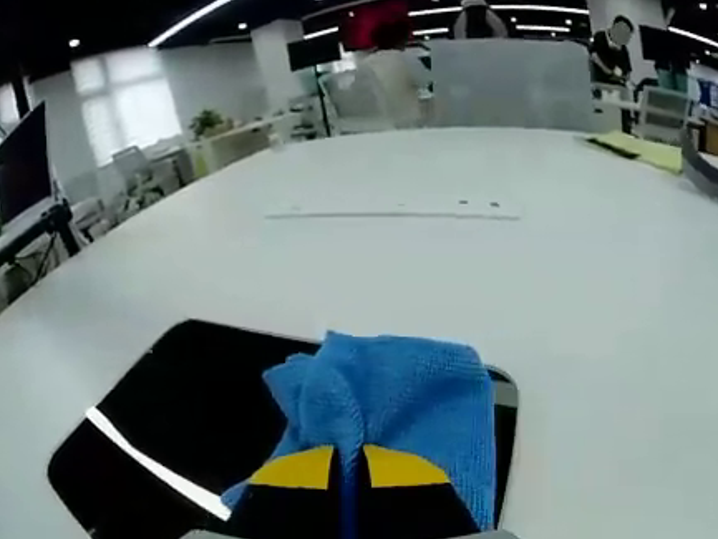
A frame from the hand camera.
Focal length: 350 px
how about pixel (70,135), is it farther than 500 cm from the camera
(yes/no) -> No.
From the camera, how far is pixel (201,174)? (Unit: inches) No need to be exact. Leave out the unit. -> 135
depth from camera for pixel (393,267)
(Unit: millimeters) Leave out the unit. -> 261
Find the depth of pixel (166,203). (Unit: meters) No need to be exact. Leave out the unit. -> 0.71
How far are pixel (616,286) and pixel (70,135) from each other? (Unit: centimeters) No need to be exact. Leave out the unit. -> 495
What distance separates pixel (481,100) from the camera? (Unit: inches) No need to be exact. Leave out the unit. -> 32
